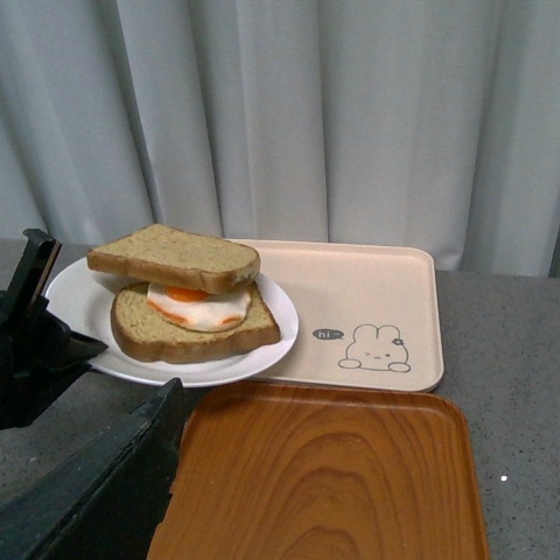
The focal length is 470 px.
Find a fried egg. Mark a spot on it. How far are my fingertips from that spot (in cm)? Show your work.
Where the fingertips would meet: at (366, 389), depth ≈ 10.0 cm
Fried egg: at (195, 309), depth ≈ 41.7 cm
Ahead = object depth - fingertip depth = 41.7 - 10.0 = 31.7 cm
Right of the fingertips ≈ -12.9 cm
Down from the fingertips ≈ -0.1 cm
Distance = sqrt(ahead^2 + right^2 + down^2) = sqrt(31.7^2 + (-12.9)^2 + (-0.1)^2) = 34.2 cm
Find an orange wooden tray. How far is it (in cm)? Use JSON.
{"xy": [294, 471], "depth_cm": 34.4}
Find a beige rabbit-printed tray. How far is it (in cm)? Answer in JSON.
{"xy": [366, 300], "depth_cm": 53.2}
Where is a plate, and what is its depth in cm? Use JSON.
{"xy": [81, 292], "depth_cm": 44.6}
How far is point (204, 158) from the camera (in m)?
0.581
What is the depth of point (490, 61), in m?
0.494
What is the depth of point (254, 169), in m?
0.569
